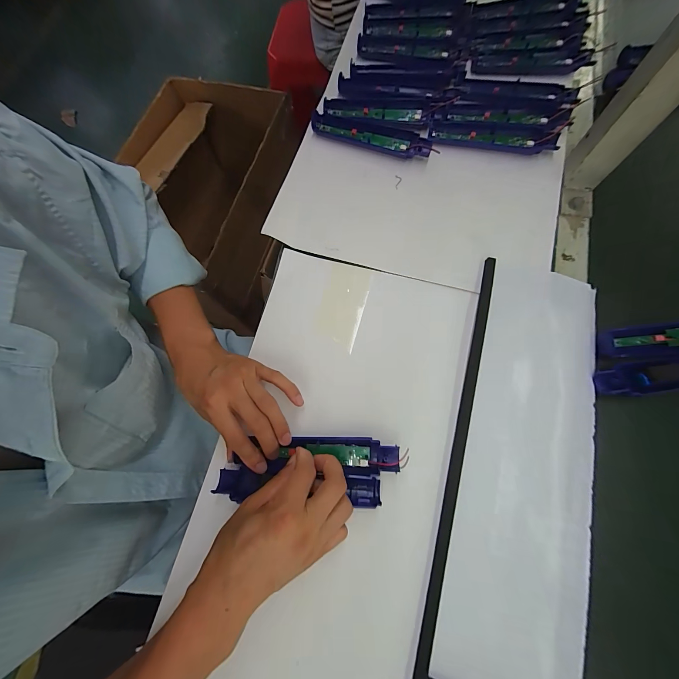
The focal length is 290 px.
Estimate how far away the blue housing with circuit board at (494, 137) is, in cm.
40.8
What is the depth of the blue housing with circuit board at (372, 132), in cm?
41.9
